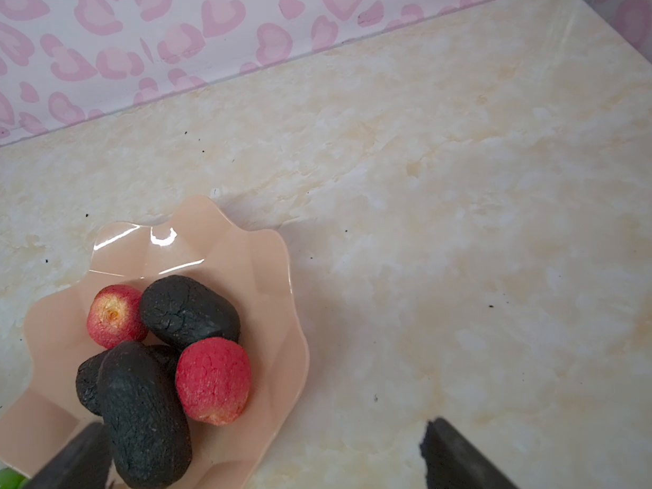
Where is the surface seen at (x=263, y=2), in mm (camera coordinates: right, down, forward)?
(-92, -322, 492)

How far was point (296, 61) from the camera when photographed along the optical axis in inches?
20.46

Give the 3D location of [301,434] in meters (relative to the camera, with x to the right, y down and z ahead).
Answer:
(-0.021, 0.133, 0.272)

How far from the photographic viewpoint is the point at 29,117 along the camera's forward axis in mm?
551

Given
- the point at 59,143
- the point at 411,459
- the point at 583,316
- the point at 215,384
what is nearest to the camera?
the point at 215,384

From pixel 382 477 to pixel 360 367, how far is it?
0.225 ft

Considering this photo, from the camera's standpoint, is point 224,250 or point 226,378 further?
point 224,250

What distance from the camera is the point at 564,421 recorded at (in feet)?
0.866

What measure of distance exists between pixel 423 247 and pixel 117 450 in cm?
28.0

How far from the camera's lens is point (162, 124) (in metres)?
0.497

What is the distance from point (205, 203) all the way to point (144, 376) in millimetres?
149

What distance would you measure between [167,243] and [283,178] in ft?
0.489

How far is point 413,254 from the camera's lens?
0.339m

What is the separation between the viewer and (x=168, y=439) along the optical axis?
21.7 centimetres

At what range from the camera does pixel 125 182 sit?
0.446 meters

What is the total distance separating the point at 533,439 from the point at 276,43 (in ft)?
1.757

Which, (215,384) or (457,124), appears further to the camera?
(457,124)

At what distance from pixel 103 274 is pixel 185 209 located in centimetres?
10.1

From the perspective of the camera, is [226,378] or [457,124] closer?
[226,378]

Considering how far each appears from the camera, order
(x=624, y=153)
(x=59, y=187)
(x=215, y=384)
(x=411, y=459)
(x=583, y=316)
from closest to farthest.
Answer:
1. (x=215, y=384)
2. (x=411, y=459)
3. (x=583, y=316)
4. (x=624, y=153)
5. (x=59, y=187)

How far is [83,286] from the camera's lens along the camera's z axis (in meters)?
0.307

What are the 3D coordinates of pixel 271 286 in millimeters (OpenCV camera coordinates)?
(-47, 33, 290)

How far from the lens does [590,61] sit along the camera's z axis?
429 mm
